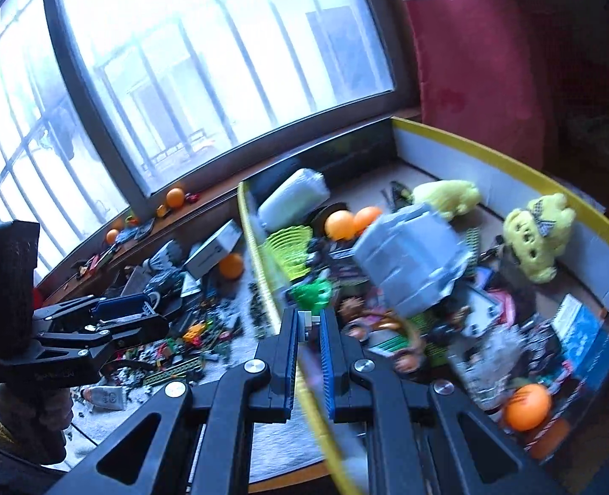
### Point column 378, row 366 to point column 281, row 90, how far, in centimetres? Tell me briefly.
Around 64.2cm, point to point.

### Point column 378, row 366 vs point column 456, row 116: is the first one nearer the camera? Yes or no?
yes

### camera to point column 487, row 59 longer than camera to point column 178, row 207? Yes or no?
no

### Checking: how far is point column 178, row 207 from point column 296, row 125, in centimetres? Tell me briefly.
About 30.2cm.

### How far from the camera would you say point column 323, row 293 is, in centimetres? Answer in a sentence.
That's 21.3cm.

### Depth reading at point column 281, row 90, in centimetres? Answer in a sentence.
I'd estimate 55.2cm.

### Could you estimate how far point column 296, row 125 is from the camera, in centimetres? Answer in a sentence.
It's about 50.9cm away.

